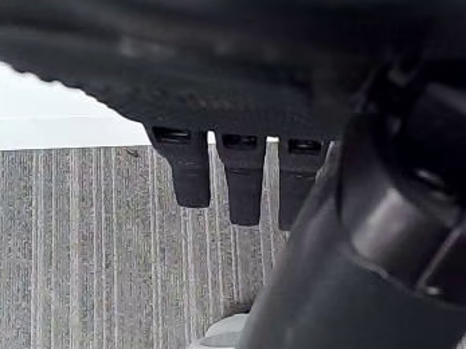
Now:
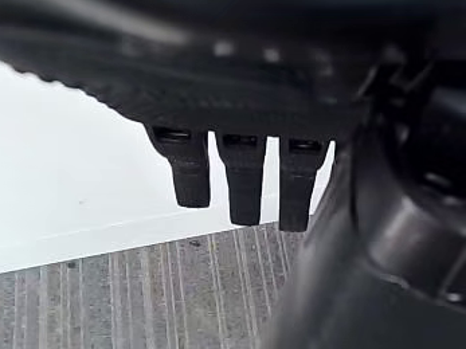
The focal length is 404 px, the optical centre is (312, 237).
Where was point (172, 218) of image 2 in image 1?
[105, 120]
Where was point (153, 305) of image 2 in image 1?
[81, 214]
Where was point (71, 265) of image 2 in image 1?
out of view
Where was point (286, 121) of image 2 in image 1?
on the gripper
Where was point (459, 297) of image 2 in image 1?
on the gripper
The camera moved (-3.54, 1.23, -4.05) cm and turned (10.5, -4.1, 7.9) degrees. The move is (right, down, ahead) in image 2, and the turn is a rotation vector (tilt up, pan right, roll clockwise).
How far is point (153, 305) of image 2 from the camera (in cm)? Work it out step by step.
Match in image 1: (81, 214)
Lens distortion: small
Corrected for the turn = (81, 214) rotated by (-10.5, 4.1, -7.9) degrees = (119, 317)
Parallax in x = 119 - 153 = -34 px
Pixels from centre = 119 - 312 = -193 px
Depth = (focal length * move right - pixels from centre * move ahead) / parallax = (404 * (-3.54) - (-193) * (-4.05)) / (-34) = (-1430.16 - 781.65) / (-34) = -2211.81 / (-34) = 65.1 cm
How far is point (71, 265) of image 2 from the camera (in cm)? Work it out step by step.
Match in image 1: out of view, so can't triangulate
Depth: about 68.6 cm
